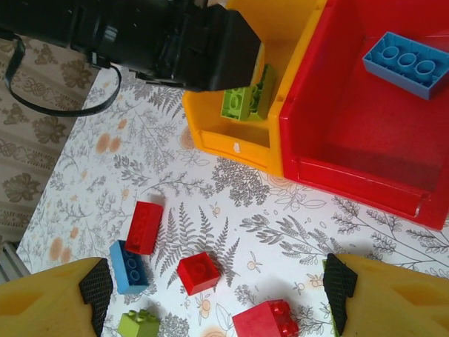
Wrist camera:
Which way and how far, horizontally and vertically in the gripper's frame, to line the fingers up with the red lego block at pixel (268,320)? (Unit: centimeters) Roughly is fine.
right 4, down 14

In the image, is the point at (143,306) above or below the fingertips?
below

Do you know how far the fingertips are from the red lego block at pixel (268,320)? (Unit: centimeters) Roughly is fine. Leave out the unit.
17

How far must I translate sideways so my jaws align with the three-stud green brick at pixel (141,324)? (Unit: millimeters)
left 78

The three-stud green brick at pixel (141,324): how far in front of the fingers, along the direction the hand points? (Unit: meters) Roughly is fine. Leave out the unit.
0.14

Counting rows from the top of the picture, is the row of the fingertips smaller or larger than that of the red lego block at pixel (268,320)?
smaller

